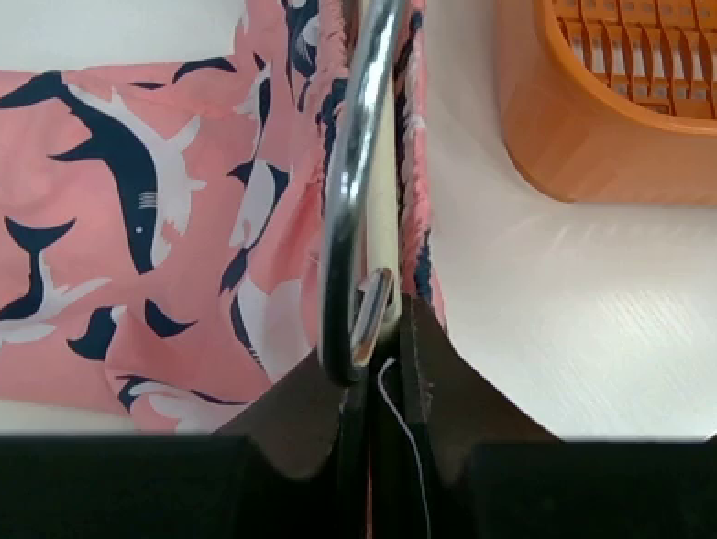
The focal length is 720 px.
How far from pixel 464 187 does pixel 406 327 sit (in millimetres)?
395

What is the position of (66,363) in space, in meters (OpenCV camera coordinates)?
(-0.175, 0.056, 0.443)

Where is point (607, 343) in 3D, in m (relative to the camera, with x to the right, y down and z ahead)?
(0.171, 0.050, 0.482)

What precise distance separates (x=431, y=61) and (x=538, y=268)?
0.175m

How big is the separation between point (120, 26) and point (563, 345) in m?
0.391

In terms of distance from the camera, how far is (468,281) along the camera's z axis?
0.487 metres

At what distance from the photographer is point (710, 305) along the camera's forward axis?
19.43 inches

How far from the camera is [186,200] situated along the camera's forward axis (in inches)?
19.28

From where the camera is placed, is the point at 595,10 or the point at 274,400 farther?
the point at 595,10

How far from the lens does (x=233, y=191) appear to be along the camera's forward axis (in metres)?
0.482

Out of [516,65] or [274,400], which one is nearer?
[274,400]

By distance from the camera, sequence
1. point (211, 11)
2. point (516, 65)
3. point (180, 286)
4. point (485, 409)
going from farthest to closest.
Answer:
point (211, 11) → point (180, 286) → point (516, 65) → point (485, 409)

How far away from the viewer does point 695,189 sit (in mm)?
442

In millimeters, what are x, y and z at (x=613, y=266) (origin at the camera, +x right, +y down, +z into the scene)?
(181, -2, 496)

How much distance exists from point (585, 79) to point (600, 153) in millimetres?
61

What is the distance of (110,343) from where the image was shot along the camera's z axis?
44.6 cm

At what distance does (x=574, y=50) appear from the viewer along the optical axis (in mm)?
523

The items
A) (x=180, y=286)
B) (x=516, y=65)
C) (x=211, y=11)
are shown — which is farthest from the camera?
(x=211, y=11)

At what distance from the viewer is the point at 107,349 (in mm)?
447

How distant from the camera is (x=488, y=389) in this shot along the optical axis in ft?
0.308

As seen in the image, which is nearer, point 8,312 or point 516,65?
point 516,65

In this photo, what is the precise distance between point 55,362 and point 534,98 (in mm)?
326

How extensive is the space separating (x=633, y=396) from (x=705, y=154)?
0.179 metres
